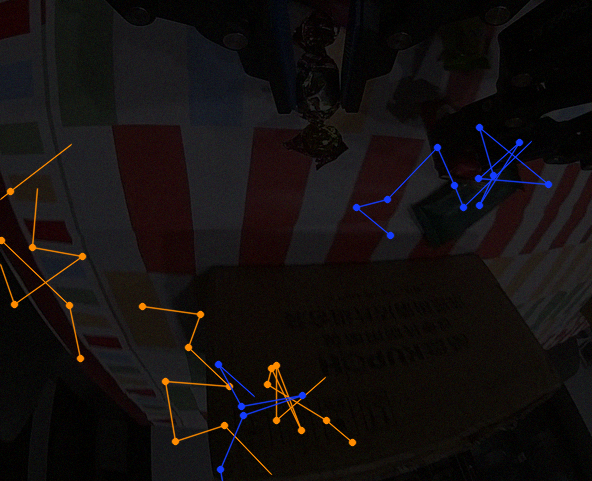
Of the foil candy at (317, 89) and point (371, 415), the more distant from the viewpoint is point (371, 415).
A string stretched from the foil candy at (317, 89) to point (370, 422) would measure 0.156 m.
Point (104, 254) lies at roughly 0.209 m from the camera.
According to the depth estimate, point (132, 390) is 0.376 m from the camera.
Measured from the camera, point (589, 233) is 0.309 m away.
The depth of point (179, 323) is 0.274 m.
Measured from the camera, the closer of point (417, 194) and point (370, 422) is point (370, 422).
